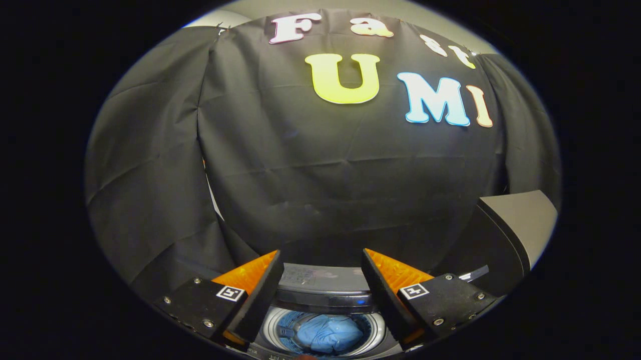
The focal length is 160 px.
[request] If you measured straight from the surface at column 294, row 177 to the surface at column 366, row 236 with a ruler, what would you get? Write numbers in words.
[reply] Nineteen inches
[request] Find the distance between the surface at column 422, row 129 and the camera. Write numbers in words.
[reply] Twenty-three inches
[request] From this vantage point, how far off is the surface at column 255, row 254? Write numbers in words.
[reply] Twenty-nine inches
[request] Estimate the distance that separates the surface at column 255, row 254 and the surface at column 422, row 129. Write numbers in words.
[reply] Forty-three inches
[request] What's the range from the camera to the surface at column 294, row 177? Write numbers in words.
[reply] Twenty-six inches
